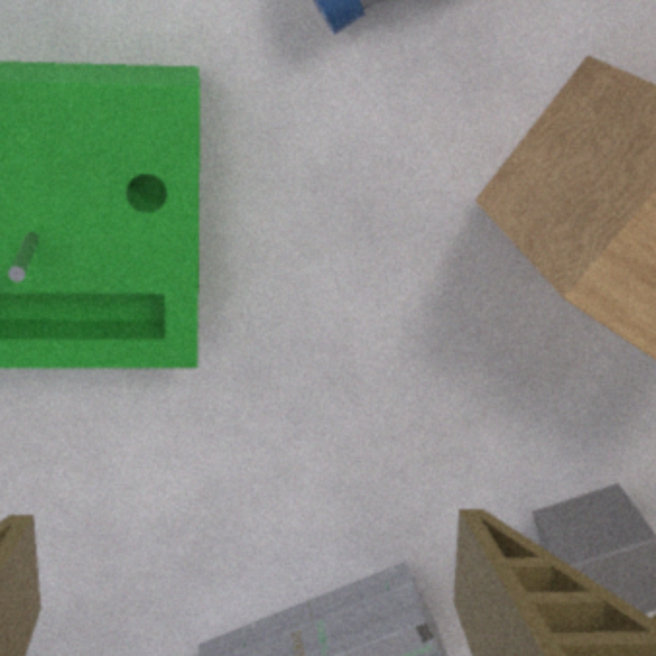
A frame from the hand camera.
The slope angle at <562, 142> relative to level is 90°.
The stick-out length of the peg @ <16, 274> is 4 cm.
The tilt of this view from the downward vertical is 27°.
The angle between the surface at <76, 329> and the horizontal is 89°.
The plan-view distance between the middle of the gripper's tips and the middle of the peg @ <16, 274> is 7 cm.
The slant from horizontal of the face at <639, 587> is 0°.
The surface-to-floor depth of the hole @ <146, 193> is 2 cm.
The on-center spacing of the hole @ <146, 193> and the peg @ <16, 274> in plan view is 5 cm.
